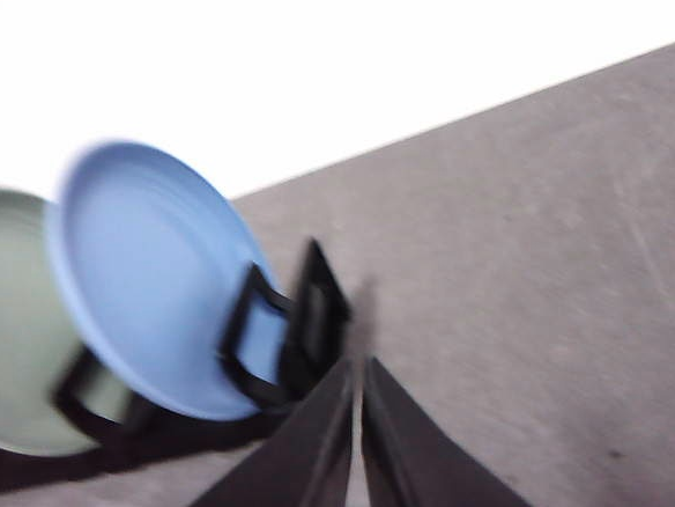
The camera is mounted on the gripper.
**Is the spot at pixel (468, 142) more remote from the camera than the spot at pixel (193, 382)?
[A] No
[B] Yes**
[B] Yes

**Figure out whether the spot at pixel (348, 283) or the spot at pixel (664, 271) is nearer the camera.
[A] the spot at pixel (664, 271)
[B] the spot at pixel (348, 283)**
[A] the spot at pixel (664, 271)

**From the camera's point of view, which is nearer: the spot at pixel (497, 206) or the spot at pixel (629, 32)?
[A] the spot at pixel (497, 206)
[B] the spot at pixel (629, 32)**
[A] the spot at pixel (497, 206)

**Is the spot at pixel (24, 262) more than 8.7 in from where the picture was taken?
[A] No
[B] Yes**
[B] Yes

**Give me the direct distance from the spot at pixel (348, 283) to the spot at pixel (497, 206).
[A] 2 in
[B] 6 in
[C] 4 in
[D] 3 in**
[B] 6 in

